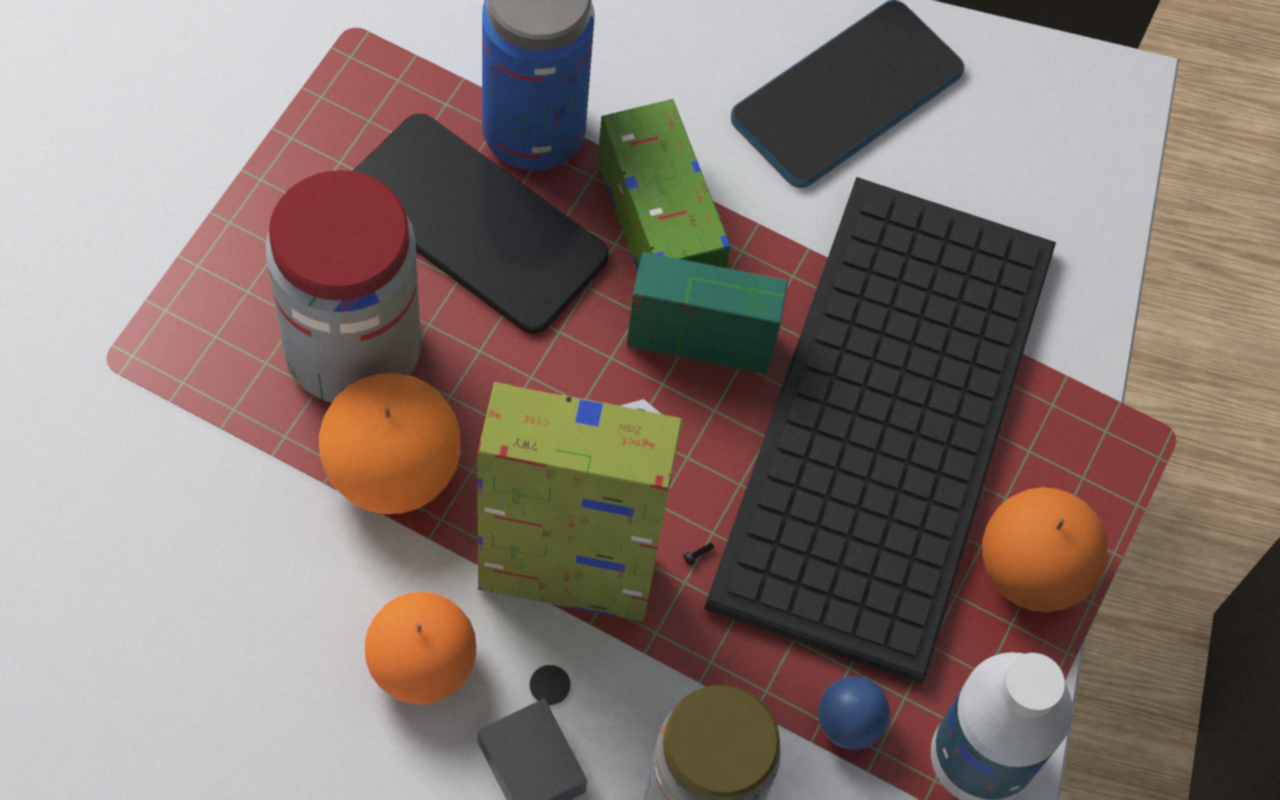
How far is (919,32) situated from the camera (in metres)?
1.44

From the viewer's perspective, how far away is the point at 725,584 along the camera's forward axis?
1256 mm

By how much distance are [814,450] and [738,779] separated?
264 millimetres

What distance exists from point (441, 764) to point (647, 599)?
145mm

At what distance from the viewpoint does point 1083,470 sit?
4.320 feet

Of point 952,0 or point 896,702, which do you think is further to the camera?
point 952,0

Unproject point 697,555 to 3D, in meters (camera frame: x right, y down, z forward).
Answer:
(0.033, 0.089, 1.272)

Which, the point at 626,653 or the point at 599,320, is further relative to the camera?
the point at 599,320

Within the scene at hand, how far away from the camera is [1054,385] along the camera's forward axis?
1340 mm

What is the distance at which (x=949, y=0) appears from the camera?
5.708ft

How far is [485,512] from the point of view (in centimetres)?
115.5

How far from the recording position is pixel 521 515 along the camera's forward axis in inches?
45.25

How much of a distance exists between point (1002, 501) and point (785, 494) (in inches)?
5.20

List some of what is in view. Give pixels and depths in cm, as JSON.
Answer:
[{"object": "bolt", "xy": [697, 553], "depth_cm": 127.2}, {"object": "coin", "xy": [550, 684], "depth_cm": 123.7}]

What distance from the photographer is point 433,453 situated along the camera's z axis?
122.7 centimetres

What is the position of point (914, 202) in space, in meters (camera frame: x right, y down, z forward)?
(0.170, -0.122, 1.373)

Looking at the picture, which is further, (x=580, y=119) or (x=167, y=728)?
(x=580, y=119)

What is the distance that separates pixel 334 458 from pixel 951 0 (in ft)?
2.44
